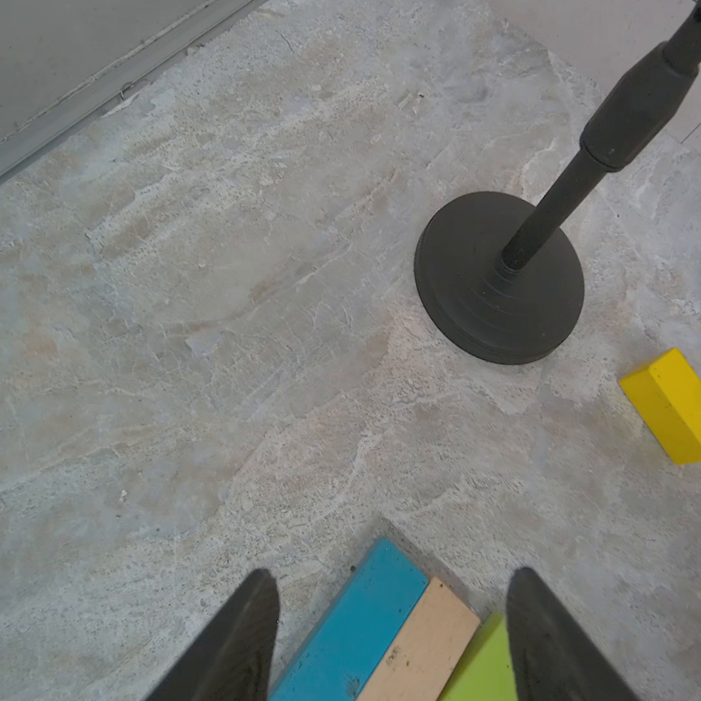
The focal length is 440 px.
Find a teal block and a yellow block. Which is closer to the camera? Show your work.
Teal block: at (335, 662), depth ~ 18.5 cm
Yellow block: at (690, 424), depth ~ 24.6 cm
Comparison: 18.5 < 24.6
Closer: teal block
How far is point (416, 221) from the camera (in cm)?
28.8
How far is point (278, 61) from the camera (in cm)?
31.1
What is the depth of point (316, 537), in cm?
21.2
